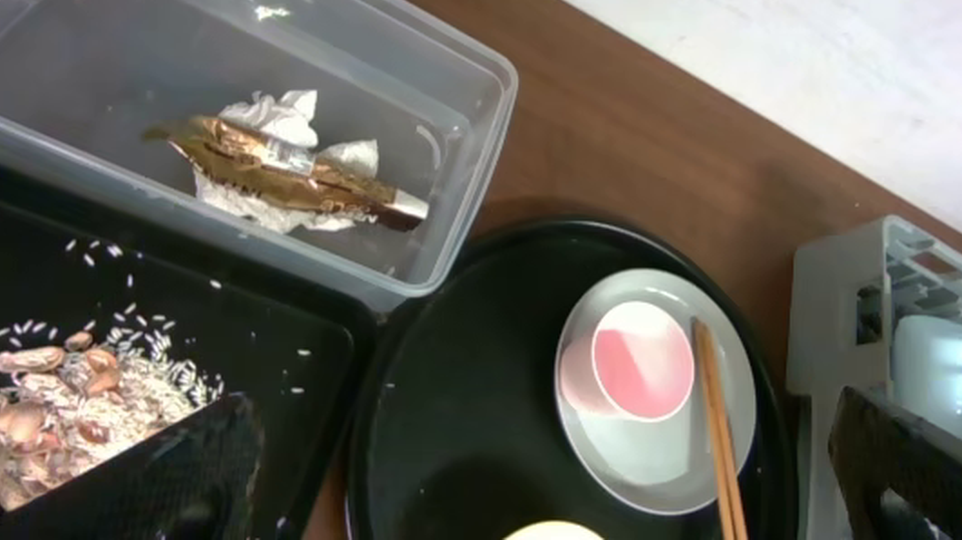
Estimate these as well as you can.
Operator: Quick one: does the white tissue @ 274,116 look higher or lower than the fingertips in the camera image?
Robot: Higher
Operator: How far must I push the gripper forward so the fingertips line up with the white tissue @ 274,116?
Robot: 30.0 cm
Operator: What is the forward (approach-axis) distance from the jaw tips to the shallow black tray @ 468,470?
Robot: 21.6 cm
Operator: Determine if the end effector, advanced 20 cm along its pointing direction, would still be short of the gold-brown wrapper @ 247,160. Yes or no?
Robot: Yes
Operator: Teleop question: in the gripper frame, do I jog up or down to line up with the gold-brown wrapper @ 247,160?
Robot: Down
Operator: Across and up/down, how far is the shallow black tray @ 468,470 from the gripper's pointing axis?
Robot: Left 5.9 cm and down 26.5 cm
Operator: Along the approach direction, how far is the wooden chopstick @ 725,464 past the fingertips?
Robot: 25.5 cm
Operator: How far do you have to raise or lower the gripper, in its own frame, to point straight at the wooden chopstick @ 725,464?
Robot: Down 30.4 cm
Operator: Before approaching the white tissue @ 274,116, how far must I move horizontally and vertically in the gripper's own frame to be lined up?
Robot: Left 18.2 cm and down 3.8 cm
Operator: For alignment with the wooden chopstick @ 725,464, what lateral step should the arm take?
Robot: Right 13.5 cm
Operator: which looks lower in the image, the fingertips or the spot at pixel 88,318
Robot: The fingertips
